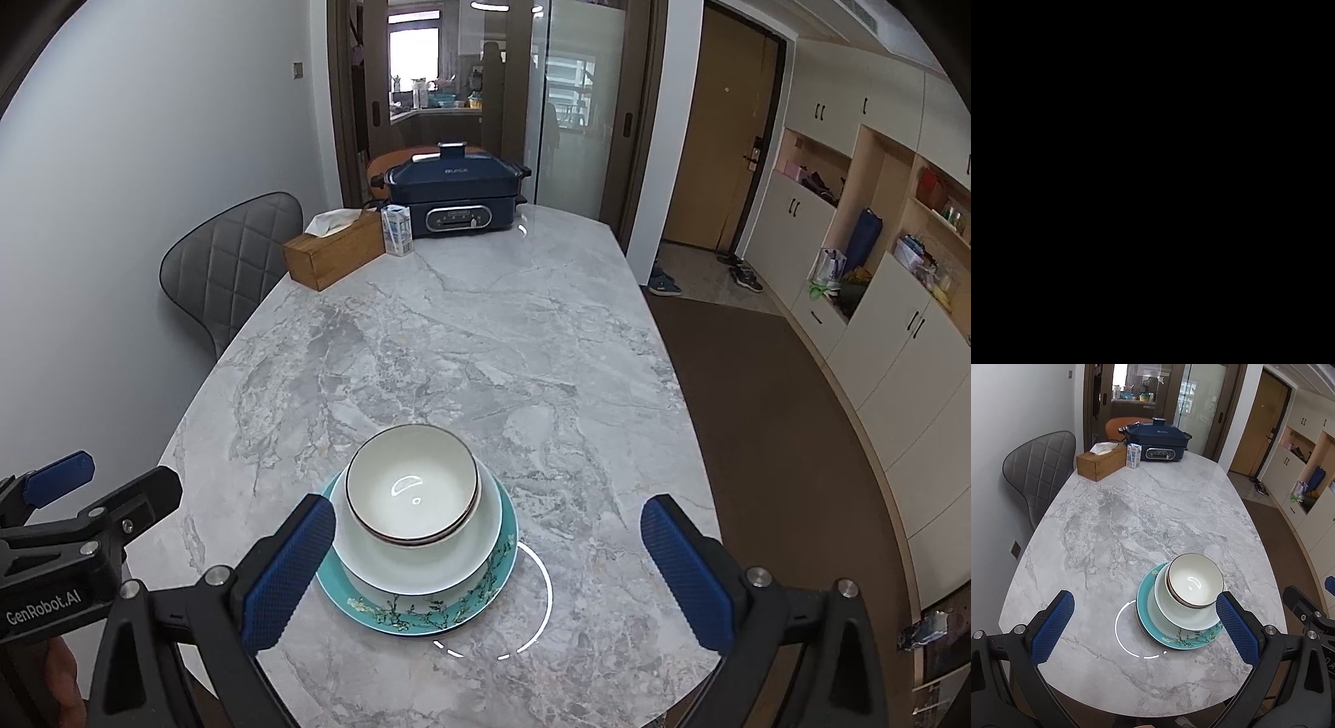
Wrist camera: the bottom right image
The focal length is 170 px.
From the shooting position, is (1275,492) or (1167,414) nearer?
(1167,414)

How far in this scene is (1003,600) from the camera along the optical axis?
71.2 centimetres

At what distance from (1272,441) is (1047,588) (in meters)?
3.754

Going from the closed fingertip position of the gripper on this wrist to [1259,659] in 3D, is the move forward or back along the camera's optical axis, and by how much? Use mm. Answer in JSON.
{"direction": "back", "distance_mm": 75}

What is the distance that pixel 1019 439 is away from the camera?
64.1cm

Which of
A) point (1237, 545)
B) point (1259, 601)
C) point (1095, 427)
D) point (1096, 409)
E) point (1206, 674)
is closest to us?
point (1206, 674)

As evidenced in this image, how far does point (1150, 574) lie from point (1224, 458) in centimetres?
200.6

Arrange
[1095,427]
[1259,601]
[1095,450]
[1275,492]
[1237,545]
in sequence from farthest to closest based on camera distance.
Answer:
[1275,492] > [1095,427] > [1095,450] > [1237,545] > [1259,601]

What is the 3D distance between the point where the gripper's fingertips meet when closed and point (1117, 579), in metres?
0.291

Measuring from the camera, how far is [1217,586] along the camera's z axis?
320 mm

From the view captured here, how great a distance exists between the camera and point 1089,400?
1.225 m

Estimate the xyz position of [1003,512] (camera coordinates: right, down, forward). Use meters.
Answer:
(-0.823, -0.184, 0.681)

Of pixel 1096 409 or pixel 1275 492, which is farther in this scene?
pixel 1275 492

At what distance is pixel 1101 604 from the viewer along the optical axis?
360 mm

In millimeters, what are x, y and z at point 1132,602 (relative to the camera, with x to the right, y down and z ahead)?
(-46, 128, 376)

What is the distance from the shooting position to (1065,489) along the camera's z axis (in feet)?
1.936

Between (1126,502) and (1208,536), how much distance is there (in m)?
0.300

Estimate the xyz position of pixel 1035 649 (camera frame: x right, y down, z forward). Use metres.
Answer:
(-0.056, 0.050, 0.057)

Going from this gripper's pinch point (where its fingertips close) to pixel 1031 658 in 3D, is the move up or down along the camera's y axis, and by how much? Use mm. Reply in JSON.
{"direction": "down", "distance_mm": 20}

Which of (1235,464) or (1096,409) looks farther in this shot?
(1235,464)

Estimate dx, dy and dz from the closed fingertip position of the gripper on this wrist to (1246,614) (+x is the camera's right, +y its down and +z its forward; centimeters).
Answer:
(5.9, 0.6, -4.9)

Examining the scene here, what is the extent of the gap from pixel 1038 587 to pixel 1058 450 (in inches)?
31.43

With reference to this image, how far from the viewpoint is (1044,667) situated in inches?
9.53

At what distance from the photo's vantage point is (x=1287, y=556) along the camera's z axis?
169.5cm

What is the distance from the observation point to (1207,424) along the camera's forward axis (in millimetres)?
1621

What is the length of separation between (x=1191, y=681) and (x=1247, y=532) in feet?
1.786

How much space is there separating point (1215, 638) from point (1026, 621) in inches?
17.41
